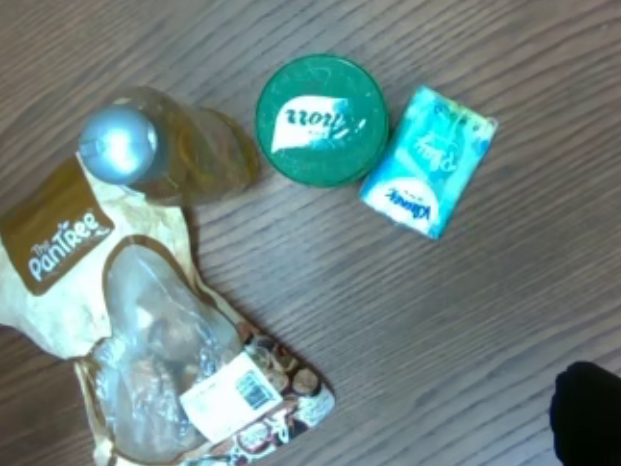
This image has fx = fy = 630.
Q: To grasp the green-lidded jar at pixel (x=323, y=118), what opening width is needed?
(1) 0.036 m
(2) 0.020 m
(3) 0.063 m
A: (3) 0.063 m
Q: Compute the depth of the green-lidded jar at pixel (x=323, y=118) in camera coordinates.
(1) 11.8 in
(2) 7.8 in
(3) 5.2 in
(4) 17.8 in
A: (1) 11.8 in
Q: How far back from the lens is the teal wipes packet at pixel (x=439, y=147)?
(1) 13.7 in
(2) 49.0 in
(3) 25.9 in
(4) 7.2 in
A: (1) 13.7 in
